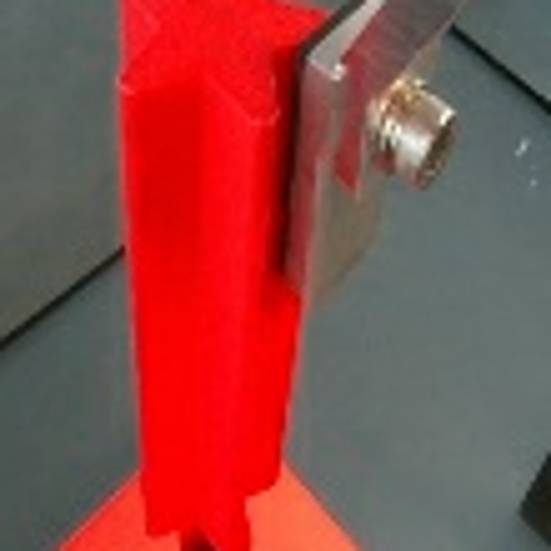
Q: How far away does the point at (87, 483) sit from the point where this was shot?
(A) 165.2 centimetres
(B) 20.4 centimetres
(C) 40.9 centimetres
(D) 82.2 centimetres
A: C
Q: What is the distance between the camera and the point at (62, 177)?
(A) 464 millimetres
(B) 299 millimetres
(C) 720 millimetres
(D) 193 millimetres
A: A
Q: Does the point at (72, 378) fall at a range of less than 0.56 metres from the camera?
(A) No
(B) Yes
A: B
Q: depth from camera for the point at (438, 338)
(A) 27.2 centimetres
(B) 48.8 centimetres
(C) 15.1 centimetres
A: B
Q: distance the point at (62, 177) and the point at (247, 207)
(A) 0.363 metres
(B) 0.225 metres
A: A
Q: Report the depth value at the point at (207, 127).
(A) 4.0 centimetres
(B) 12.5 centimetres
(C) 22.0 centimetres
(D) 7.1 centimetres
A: B
